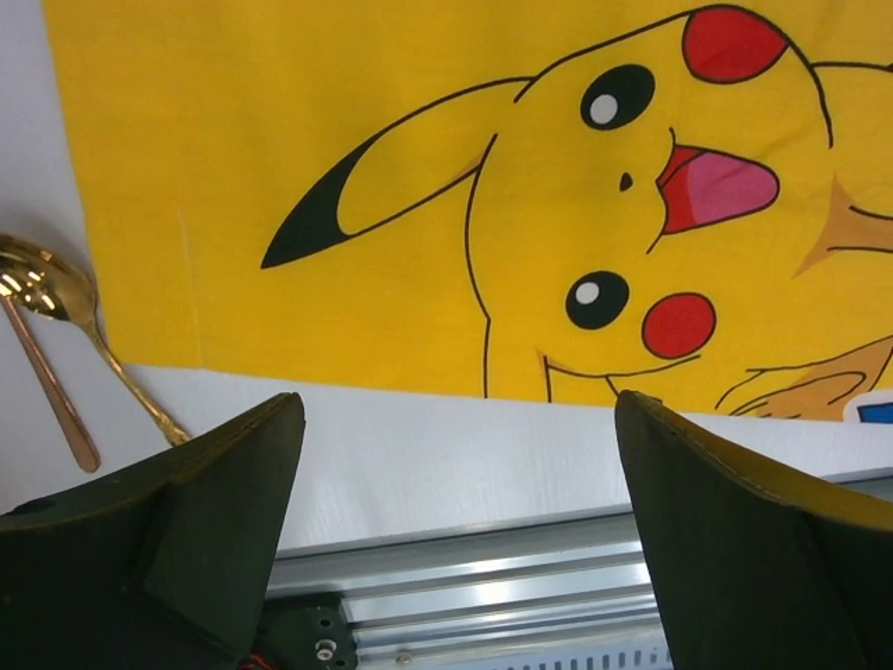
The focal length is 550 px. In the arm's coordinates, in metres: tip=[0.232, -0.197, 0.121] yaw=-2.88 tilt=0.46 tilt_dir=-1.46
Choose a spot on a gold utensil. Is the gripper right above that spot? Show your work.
Gold utensil: at (42, 279)
Spot straight below the gripper: (442, 283)
Error right in the image: about -0.169 m
Error up in the image: about 0.009 m
Image right, in the arm's axes = (cos(yaw), sin(yaw)) = (cos(-2.88), sin(-2.88)) = (-0.966, -0.259)
Image up, in the arm's axes = (-sin(yaw), cos(yaw)) = (0.259, -0.966)
Move = error right * image right + error up * image up = -0.169 * (-0.966, -0.259) + 0.009 * (0.259, -0.966) = (0.166, 0.035) m
Target = tip + move = (0.232, -0.197) + (0.166, 0.035) = (0.398, -0.162) m
Distance to move = sqrt(0.166^2 + 0.035^2) = 0.170 m
Lined up (within 0.02 m)? 0.170 >= 0.02, so no
